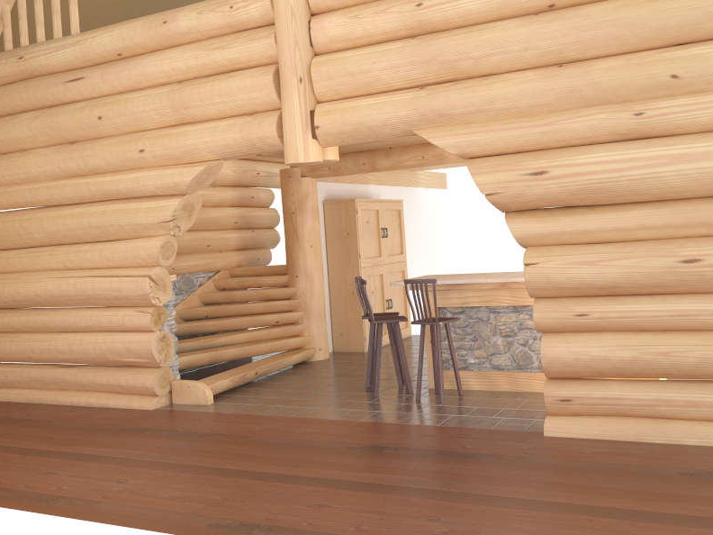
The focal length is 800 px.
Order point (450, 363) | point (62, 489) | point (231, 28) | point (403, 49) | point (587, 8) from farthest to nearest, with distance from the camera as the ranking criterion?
point (450, 363)
point (231, 28)
point (403, 49)
point (587, 8)
point (62, 489)

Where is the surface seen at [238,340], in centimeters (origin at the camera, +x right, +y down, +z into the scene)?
(-166, 102, 1114)

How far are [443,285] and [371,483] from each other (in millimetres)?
3600

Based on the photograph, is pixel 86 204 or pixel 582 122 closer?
pixel 582 122

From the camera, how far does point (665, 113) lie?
21.2ft

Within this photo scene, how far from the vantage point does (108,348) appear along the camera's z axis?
30.7 ft

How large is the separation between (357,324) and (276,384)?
2.61m

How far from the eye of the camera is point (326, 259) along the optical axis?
12748mm

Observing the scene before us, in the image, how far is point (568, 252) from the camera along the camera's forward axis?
6.87 meters

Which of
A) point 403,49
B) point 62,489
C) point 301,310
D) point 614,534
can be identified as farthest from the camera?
point 301,310

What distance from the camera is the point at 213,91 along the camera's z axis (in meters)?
8.45

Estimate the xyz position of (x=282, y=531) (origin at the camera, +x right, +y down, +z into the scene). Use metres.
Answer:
(-0.47, 1.66, 5.06)

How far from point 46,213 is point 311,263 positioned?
3.91 m

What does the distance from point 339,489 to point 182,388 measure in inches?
155

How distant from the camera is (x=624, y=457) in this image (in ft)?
20.4

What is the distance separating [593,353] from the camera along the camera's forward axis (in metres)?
6.78

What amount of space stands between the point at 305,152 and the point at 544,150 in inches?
92.2

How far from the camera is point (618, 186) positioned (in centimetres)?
661

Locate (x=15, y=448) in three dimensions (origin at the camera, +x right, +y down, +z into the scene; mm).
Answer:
(-3279, 1745, 7645)

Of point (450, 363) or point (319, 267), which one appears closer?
point (450, 363)

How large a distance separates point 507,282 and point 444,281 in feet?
2.31

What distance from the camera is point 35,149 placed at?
9.95 metres
